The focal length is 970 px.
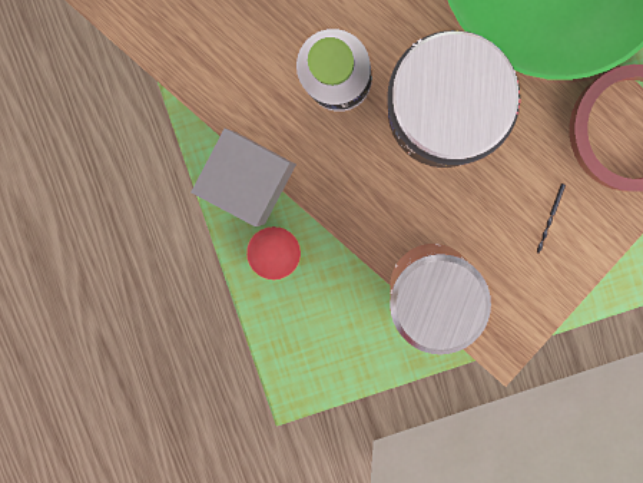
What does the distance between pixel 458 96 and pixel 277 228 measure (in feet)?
0.637

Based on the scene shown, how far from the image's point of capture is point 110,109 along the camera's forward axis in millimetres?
1554

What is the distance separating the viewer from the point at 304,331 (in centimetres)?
75.9

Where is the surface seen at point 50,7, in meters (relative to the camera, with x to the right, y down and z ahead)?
(-0.410, -0.356, 1.551)

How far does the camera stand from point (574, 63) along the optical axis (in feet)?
2.304

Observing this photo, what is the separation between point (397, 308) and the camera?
628 millimetres

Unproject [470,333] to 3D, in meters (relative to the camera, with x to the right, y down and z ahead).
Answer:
(0.097, 0.060, 0.626)

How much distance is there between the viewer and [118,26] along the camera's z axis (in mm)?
753

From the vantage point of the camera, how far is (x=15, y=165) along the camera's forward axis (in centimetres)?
157.0

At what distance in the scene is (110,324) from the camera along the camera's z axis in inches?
61.98

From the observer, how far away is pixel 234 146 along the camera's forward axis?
2.297ft

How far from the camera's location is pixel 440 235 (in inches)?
29.33

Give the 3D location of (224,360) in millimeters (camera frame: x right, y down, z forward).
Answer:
(-153, 189, 1566)
